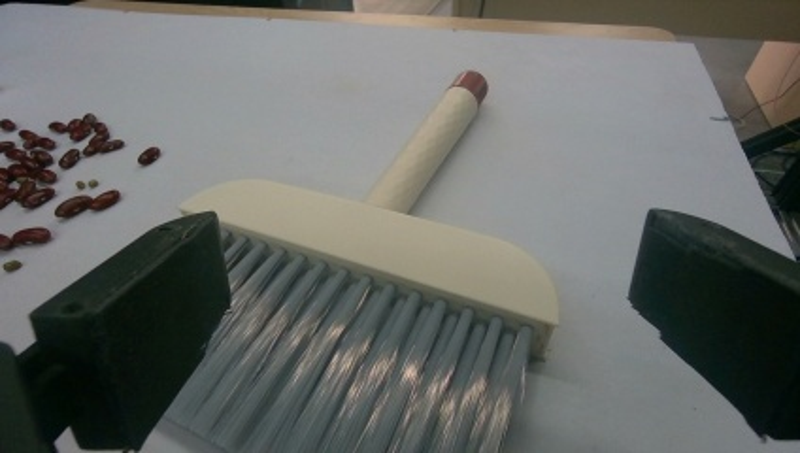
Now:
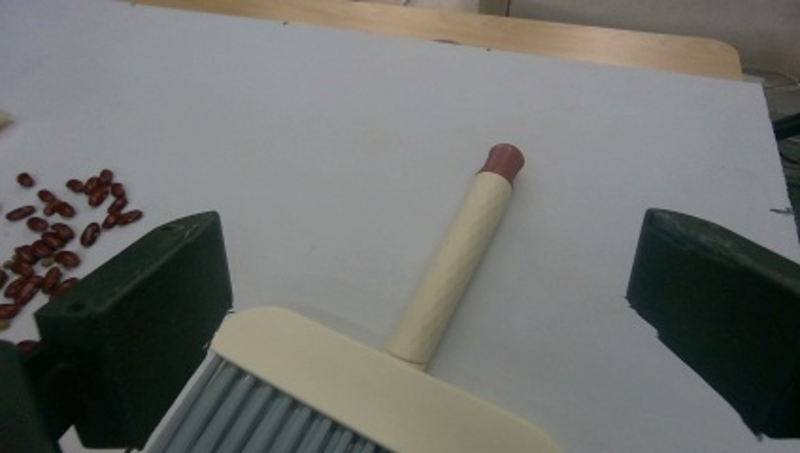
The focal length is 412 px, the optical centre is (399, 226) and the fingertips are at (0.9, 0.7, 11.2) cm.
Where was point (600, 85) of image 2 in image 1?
[555, 47]
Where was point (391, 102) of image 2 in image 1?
[366, 63]
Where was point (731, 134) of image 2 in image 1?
[671, 74]
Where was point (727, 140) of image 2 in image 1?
[668, 78]
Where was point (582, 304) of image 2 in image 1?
[547, 185]
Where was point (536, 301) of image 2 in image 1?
[504, 183]
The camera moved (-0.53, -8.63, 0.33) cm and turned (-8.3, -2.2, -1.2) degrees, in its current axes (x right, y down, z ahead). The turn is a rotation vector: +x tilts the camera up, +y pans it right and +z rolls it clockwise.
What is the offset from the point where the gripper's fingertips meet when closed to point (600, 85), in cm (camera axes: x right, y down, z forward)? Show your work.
Same point in image 1: (555, 47)
Lens distortion: small
With the camera's turn undone = (555, 47) rotated by (8.3, 2.2, 1.2) degrees = (591, -29)
Parallax in y = -29 − 85 = -114 px
Pixels from centre = -29 − 226 = -255 px
Depth = (focal length × move down − pixels from centre × move ahead) / parallax = (412 × (-8.63) − (-255) × 0.33) / (-114) = (-3555.56 − (-84.15)) / (-114) = -3471.41 / (-114) = 30.5 cm
Right of the camera ≈ 15.1 cm
Down from the camera ≈ -10.5 cm
Offset = (right, down, depth) − fingertips = (15.1, -10.5, 30.5) − (0.9, 0.7, 11.2) = (14.2, -11.2, 19.3) cm
Between the fingers? no
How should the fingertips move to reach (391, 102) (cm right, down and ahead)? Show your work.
Same point in image 1: (366, 63)
Lens distortion: small
With the camera's turn undone = (366, 63) rotated by (8.3, 2.2, 1.2) degrees = (384, -11)
Parallax in y = -11 − 102 = -113 px
Pixels from centre = -11 − 226 = -237 px
Depth = (focal length × move down − pixels from centre × move ahead) / parallax = (412 × (-8.63) − (-237) × 0.33) / (-113) = (-3555.56 − (-78.21)) / (-113) = -3477.35 / (-113) = 30.8 cm
Right of the camera = (x − centre x) × depth / focal length = (391 − 399) × 30.8 / 412 = -0.6 cm
Down from the camera = (y − centre y) × depth / focal length = (102 − 226) × 30.8 / 412 = -9.3 cm
Offset = (right, down, depth) − fingertips = (-0.6, -9.3, 30.8) − (0.9, 0.7, 11.2) = (-1.5, -10.0, 19.6) cm
Between the fingers? no
